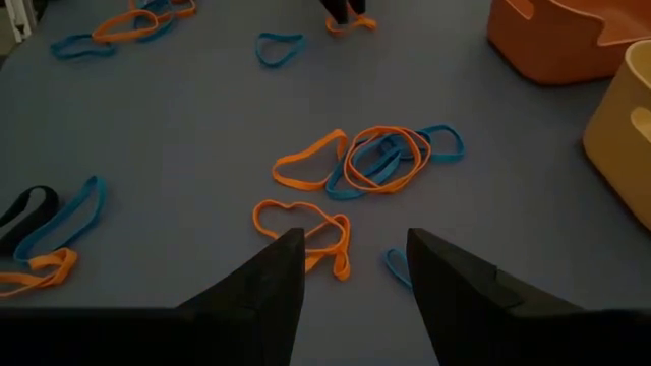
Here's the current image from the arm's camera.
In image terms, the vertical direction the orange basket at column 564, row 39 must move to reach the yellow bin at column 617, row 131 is down.
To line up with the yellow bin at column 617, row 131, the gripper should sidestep right.
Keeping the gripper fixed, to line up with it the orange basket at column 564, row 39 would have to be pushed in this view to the left.
